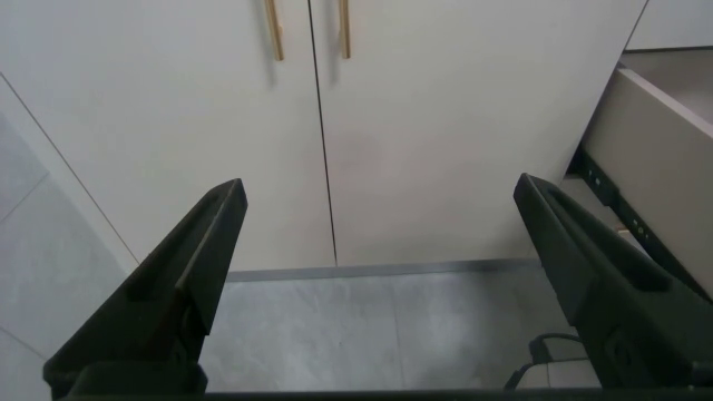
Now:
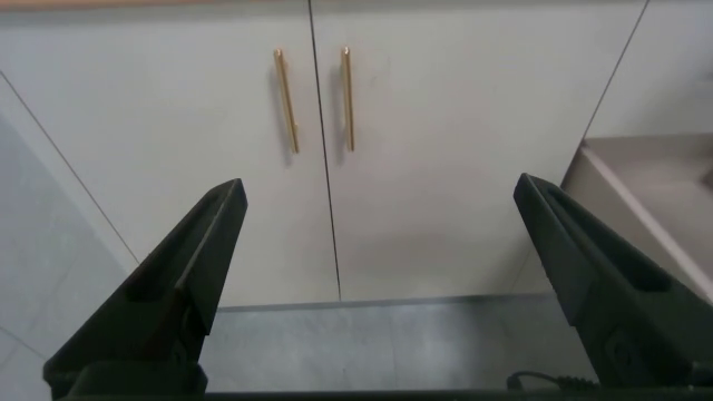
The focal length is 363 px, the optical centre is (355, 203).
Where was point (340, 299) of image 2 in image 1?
[336, 264]
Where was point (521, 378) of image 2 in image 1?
[547, 341]
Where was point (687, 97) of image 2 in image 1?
out of view
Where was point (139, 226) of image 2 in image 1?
[102, 168]
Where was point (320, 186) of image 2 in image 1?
[310, 113]
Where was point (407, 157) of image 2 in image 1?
[412, 74]
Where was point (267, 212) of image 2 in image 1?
[250, 148]
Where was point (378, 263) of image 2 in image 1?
[378, 217]
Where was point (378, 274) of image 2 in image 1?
[378, 232]
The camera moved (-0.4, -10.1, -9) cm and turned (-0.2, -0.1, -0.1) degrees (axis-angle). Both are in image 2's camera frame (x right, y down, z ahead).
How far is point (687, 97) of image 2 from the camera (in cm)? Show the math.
In image 1: out of view, so can't triangulate
Depth by eye ≈ 52.0 cm
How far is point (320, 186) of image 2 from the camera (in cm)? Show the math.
In image 1: (310, 113)
Lens distortion: small
Corrected for the turn = (310, 113) rotated by (0.2, 0.1, 0.1) degrees = (311, 112)
Parallax in y = 112 − 186 = -74 px
Pixels from centre = 112 − 203 = -91 px
Depth = (focal length × move down − pixels from centre × move ahead) ÷ parallax = (363 × (-10.1) − (-91) × (-9)) ÷ (-74) = (-3666.3 − 819) ÷ (-74) = -4485.3 ÷ (-74) = 60.6 cm
